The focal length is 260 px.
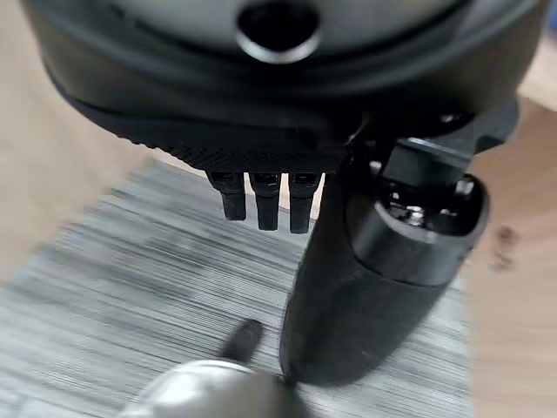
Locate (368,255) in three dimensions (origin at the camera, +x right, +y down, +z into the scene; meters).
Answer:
(0.019, 0.008, 0.063)

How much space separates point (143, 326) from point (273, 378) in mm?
457

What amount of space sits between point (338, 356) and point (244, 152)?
6.8 cm

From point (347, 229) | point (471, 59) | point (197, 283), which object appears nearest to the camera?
point (471, 59)

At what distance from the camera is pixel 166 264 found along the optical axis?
1.949ft

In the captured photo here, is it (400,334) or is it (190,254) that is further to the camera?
(190,254)

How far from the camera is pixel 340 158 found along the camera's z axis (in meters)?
0.068

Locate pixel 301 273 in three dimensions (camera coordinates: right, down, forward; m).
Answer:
(0.004, 0.017, 0.085)

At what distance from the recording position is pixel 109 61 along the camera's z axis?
0.156 feet

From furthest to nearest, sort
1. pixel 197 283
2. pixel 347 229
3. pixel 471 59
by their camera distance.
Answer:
1. pixel 197 283
2. pixel 347 229
3. pixel 471 59

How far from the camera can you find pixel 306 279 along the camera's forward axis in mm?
81

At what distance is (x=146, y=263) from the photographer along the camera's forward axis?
1.918 feet

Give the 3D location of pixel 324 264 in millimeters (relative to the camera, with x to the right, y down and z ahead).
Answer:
(9, 13, 74)

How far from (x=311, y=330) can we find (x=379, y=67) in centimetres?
7.2

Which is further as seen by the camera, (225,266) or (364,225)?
(225,266)

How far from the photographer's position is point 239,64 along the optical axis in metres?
0.047

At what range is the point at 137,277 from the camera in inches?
22.36

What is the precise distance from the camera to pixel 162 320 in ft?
1.770

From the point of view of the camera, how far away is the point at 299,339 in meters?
0.088

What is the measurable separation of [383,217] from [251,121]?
3.5 cm

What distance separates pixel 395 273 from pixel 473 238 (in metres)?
0.018

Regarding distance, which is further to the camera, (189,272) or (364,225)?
(189,272)

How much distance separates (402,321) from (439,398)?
0.676m
